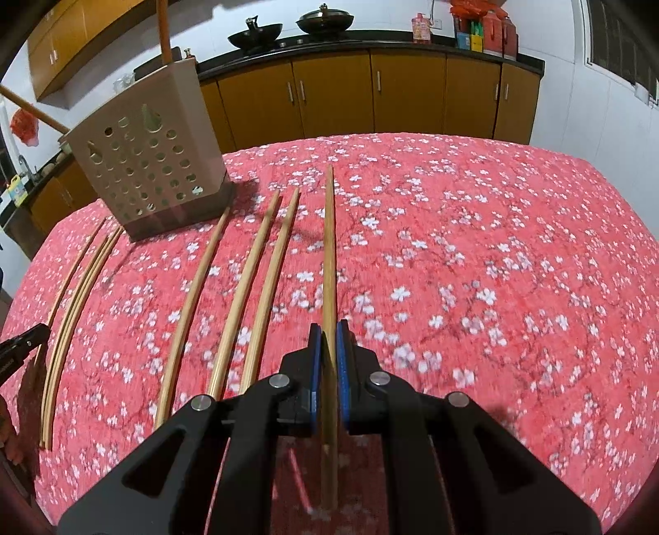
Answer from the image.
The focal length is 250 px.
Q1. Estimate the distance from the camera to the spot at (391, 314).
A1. around 13 cm

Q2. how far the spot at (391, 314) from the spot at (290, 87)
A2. around 127 cm

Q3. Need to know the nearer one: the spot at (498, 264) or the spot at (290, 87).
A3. the spot at (498, 264)

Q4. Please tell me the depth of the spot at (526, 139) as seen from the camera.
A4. around 119 cm

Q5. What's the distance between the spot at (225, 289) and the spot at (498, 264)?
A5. around 19 cm

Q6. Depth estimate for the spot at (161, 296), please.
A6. around 16 cm

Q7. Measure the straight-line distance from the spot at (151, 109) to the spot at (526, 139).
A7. around 200 cm

